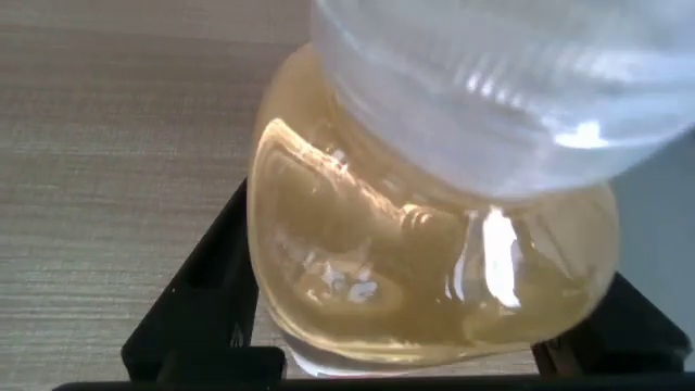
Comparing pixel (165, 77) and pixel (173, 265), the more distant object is pixel (165, 77).
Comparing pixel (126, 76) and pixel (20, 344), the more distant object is pixel (126, 76).
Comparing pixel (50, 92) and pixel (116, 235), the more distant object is pixel (50, 92).
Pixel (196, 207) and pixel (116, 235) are 41 mm apart.
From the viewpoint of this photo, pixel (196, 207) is 200 mm away.
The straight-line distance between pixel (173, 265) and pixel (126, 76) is 147 mm.
